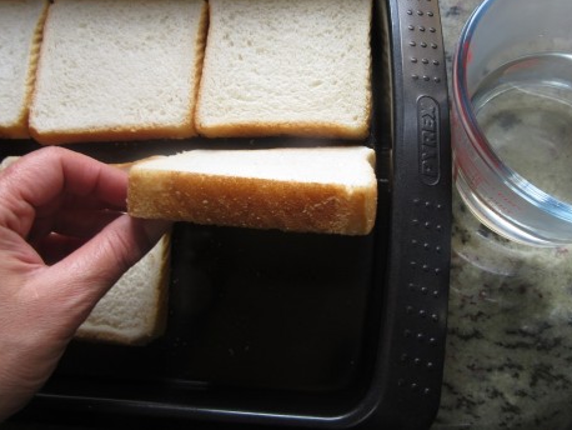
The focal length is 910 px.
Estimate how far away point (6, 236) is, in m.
0.383
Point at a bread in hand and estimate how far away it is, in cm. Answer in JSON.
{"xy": [260, 189], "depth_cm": 40.7}
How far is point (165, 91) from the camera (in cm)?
49.6
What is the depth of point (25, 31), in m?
0.518
